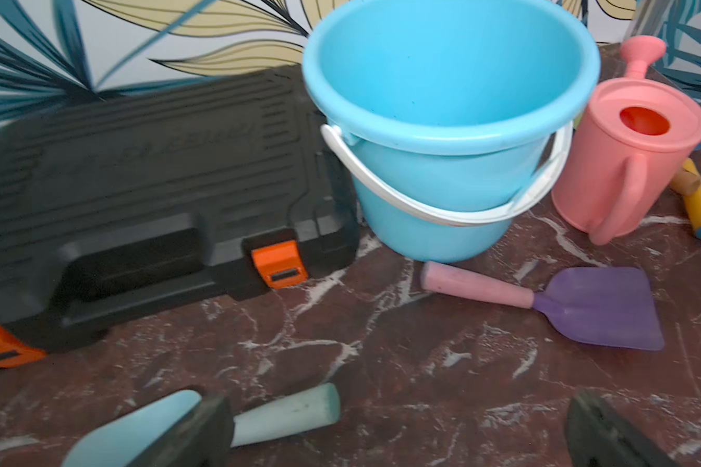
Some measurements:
Q1. If the hand keeps moving straight where it points, how far until the fingertips are level with the pink plastic watering can? Answer in cm. Just the number.
A1. 25.7

Q2. Estimate the left/right move needed to align the gripper with the blue bucket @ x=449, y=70. Answer in cm.
A2. 5.6 right

Q3. How far should you strafe to line up with the black case @ x=123, y=203? Answer in cm.
A3. 25.2 left

Q4. The blue bucket - up or down from the tool axis in the wrist image?
A4. up

Q5. need to line the fingers up with the pink plastic watering can, which way, left or right?
A5. right

